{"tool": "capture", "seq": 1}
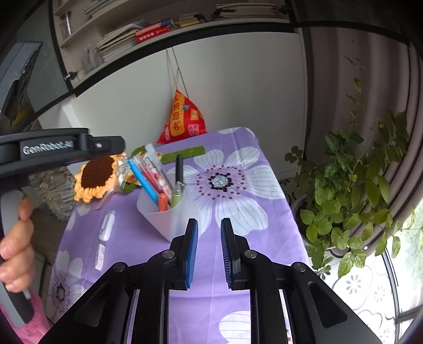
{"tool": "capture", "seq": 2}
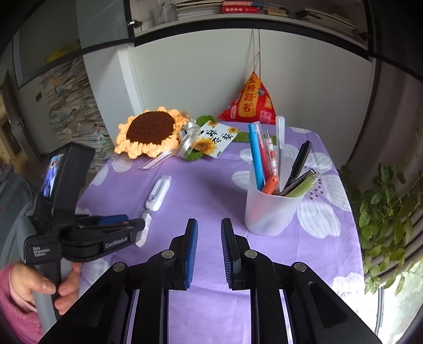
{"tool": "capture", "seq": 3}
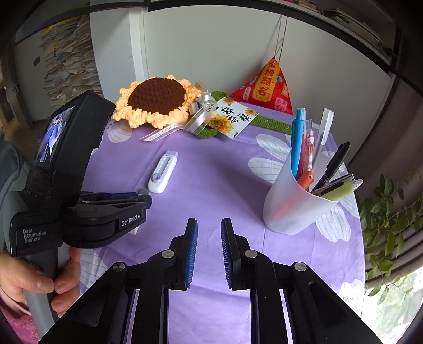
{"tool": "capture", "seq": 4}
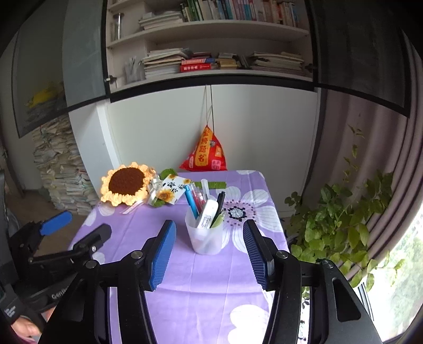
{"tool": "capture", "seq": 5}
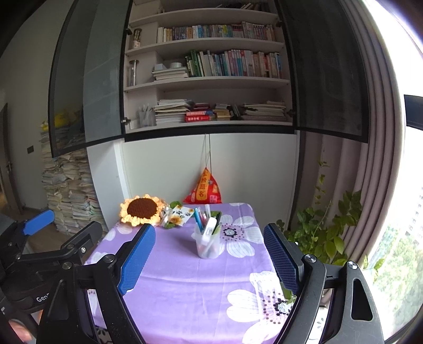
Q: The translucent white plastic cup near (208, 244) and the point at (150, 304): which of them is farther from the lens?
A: the translucent white plastic cup near (208, 244)
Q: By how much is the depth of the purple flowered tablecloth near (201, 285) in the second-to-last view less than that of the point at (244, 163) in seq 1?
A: 9 cm
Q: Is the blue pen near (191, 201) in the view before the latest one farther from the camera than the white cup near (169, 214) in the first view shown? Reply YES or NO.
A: YES
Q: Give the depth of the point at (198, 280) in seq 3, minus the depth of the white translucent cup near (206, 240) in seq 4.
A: -13 cm
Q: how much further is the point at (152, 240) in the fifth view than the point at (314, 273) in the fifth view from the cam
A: 5 cm
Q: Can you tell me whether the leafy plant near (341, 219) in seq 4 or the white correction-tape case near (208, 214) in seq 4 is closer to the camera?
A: the white correction-tape case
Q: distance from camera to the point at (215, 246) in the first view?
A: 23 cm
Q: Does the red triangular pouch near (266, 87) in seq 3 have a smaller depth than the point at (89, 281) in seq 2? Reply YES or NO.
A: NO
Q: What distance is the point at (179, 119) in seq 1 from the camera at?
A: 51 cm
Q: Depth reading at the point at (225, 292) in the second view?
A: 17 cm
